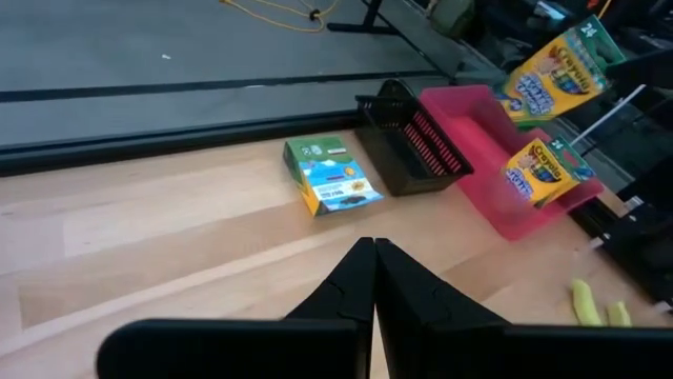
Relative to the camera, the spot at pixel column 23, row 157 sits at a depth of 296 mm.
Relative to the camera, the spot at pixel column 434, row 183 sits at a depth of 438 mm.
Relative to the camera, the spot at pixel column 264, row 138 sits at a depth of 429 mm.
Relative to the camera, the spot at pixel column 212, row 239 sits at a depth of 323 mm.
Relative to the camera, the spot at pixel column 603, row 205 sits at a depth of 559 mm.
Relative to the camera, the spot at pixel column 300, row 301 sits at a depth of 312 mm.
